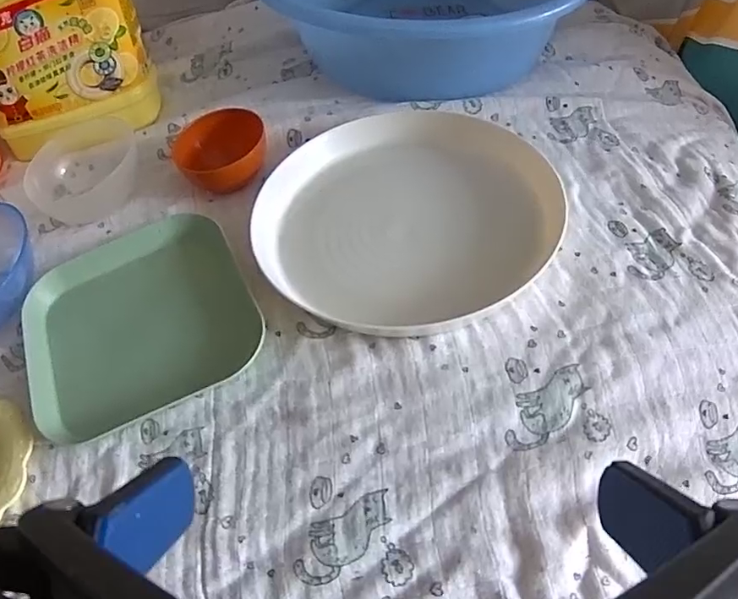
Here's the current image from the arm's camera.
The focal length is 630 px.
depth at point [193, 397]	32.2 cm
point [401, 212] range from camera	39.1 cm
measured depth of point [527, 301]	33.6 cm
